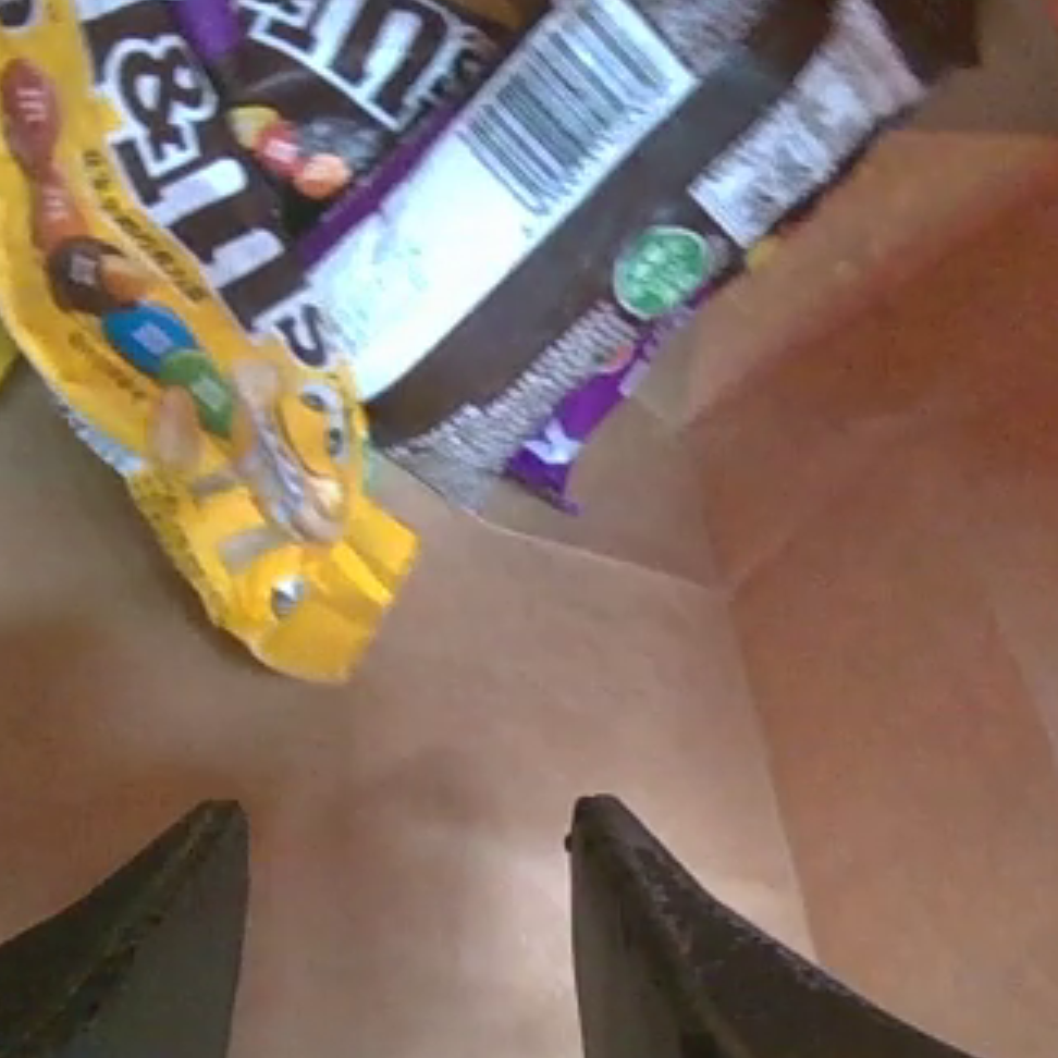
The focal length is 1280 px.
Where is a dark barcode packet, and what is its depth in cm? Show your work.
Position in the image: (762, 11)
Opposite edges: (524, 40), (747, 251)
Size in the image = √((747 − 524)² + (251 − 40)²) = 307 px
Actual size ≈ 4.9 cm
Depth = focal length × actual size / size in the image = 1280 × 4.9 / 307 = 20.4 cm
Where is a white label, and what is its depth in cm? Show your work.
Position in the image: (595, 76)
Opposite edges: (334, 334), (646, 23)
Size in the image = √((646 − 334)² + (334 − 23)²) = 441 px
Actual size ≈ 6.6 cm
Depth = focal length × actual size / size in the image = 1280 × 6.6 / 441 = 19.2 cm
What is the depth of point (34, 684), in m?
0.177
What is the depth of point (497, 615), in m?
0.244
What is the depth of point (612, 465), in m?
0.280
